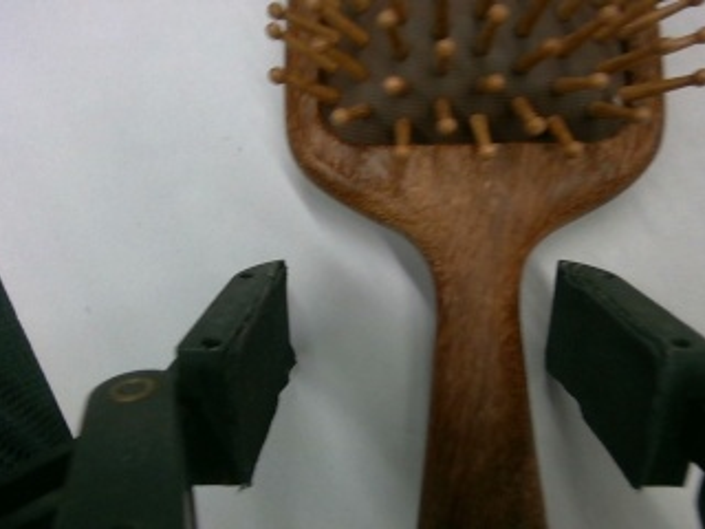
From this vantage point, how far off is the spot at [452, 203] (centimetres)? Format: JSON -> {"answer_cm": 9.9}
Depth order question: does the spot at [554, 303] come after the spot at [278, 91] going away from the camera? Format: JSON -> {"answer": false}
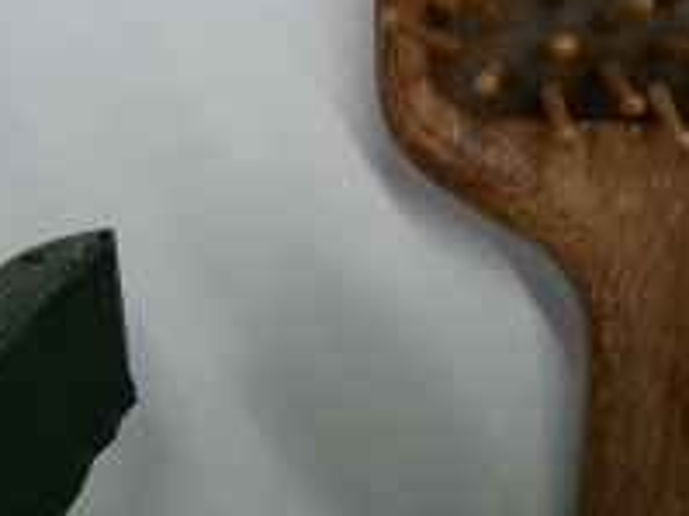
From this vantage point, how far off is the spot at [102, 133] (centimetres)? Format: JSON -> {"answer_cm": 13.1}
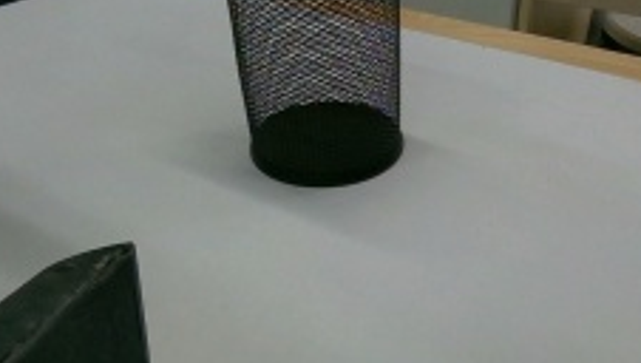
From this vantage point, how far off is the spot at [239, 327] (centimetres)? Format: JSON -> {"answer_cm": 23.4}
